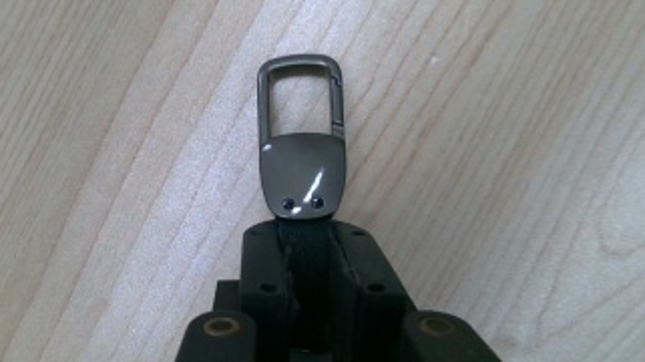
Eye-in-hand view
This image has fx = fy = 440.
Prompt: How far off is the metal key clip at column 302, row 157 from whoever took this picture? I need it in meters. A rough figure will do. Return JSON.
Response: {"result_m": 0.09}

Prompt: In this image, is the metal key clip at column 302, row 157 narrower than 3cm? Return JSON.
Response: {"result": true}

